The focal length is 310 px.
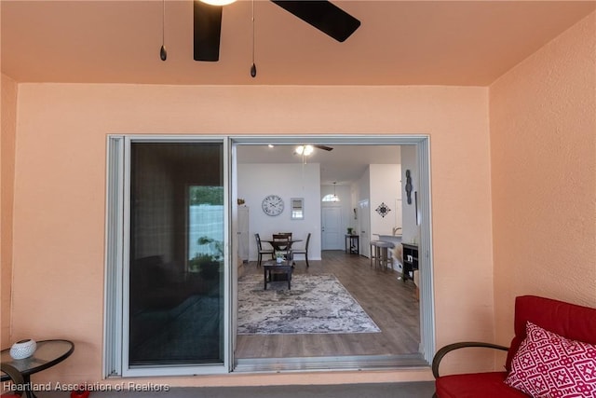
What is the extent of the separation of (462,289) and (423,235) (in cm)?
54

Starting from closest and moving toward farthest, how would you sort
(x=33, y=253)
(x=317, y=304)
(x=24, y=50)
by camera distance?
(x=24, y=50), (x=33, y=253), (x=317, y=304)

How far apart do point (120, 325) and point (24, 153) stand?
1599 millimetres

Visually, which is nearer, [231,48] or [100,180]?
[231,48]

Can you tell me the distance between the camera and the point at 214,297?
8.33 ft

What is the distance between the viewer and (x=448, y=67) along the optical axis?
2336 millimetres

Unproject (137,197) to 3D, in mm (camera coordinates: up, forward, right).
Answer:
(16, 2557, -1340)

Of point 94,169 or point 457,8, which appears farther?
point 94,169

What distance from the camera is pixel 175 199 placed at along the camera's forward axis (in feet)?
8.39

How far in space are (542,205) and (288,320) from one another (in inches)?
112

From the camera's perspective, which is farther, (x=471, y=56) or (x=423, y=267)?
(x=423, y=267)

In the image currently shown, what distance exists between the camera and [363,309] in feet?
13.6

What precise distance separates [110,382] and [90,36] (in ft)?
8.27

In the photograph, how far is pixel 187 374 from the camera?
2469mm

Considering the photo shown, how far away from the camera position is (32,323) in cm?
244

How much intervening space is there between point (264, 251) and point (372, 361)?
5.88 meters

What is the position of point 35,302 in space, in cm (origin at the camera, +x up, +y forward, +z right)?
(-83, 245, -210)

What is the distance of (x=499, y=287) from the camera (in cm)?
251

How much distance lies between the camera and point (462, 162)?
2.63 m

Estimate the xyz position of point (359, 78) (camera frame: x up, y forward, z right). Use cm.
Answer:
(99, 252, 51)

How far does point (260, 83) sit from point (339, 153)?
4.63 meters

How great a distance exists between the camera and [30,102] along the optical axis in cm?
251

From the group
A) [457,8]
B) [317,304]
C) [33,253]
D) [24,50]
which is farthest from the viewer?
[317,304]
